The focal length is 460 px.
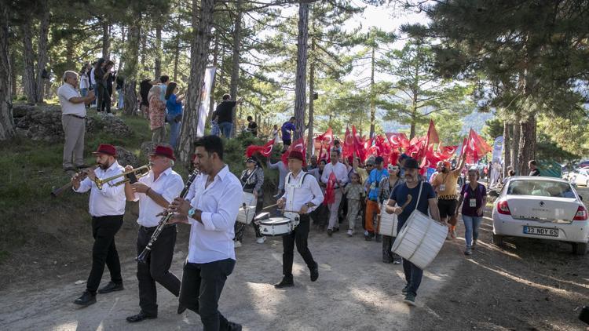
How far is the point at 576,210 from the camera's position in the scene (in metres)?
9.13

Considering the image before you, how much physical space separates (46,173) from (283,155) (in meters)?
5.56

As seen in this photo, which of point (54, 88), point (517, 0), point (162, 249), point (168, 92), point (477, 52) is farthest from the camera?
point (54, 88)

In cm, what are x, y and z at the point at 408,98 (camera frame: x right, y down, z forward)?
(957, -562, 3875)

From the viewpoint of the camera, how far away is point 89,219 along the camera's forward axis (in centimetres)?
870

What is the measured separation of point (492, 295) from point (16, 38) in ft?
74.2

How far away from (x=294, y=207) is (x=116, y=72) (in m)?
14.7

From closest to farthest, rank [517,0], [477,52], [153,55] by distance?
[517,0], [477,52], [153,55]

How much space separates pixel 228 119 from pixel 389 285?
33.9 feet

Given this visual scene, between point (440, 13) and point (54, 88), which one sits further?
point (54, 88)

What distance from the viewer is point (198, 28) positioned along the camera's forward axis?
11.5 metres

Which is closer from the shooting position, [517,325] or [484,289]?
[517,325]

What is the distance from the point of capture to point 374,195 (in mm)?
10461

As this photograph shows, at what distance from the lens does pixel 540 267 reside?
878cm

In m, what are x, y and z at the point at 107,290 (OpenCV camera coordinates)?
(-2.49, 1.67, 6.18)

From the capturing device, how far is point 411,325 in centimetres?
542

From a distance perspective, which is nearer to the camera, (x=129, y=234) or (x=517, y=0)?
(x=517, y=0)

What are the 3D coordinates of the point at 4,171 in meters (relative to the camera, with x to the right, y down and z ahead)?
(-5.76, 0.12, 9.19)

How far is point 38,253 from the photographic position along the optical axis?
7465mm

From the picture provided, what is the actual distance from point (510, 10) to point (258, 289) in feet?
18.9

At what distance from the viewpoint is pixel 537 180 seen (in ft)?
34.2

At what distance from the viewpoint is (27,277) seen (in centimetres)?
684

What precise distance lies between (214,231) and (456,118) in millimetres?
37803
